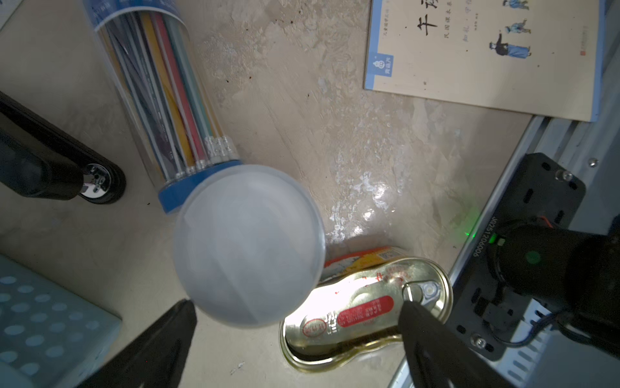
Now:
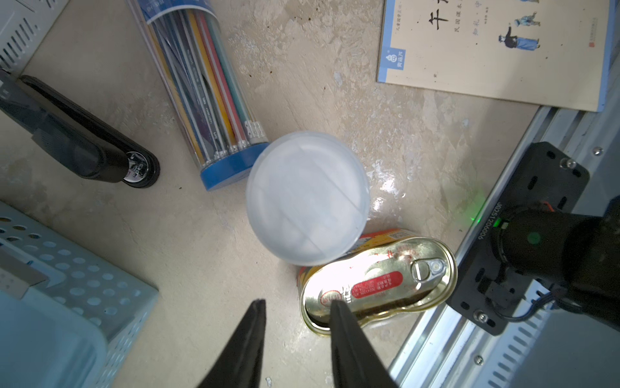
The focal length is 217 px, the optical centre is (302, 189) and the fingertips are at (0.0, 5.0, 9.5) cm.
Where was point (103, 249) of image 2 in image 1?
[58, 273]
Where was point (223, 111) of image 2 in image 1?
[179, 127]
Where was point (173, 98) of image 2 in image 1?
[130, 110]
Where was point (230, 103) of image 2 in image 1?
[188, 119]
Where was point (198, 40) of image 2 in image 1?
[154, 47]
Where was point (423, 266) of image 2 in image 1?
[415, 290]
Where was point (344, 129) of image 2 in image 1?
[329, 139]
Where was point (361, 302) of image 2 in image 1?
[349, 331]
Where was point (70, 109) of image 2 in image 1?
[20, 115]
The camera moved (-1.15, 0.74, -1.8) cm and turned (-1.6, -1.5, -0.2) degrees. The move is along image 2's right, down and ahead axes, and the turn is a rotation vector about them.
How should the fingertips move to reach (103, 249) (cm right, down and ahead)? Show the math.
In image 1: (58, 273)
Lens distortion: small
Corrected for the turn = (58, 273) rotated by (1.6, 1.5, 0.2) degrees = (73, 263)
Shift in x = 73 − 103 = -30 px
Pixels from centre = 73 − 302 = -229 px
Depth = (focal length × move right − pixels from centre × move ahead) ÷ shift = (217 × (-1.15) − (-229) × (-1.8)) ÷ (-30) = (-249.55 − 412.2) ÷ (-30) = -661.75 ÷ (-30) = 22.1 cm
Right of the camera ≈ -20.3 cm
Down from the camera ≈ 5.8 cm
Offset = (right, down, depth) − fingertips = (-20.3, 5.8, 22.1) − (0.0, 5.0, 9.5) = (-20.3, 0.8, 12.6) cm
Between the fingers? no
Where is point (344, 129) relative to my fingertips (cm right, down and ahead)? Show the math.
In image 1: (329, 139)
Lens distortion: small
Corrected for the turn = (329, 139) rotated by (1.6, 1.5, 0.2) degrees = (335, 132)
Shift in x = 335 − 344 = -9 px, too small to triangulate
Depth ≈ 22.7 cm
Right of the camera ≈ 4.4 cm
Down from the camera ≈ -5.9 cm
Offset = (right, down, depth) − fingertips = (4.4, -5.9, 22.7) − (0.0, 5.0, 9.5) = (4.4, -10.9, 13.2) cm
Between the fingers? no
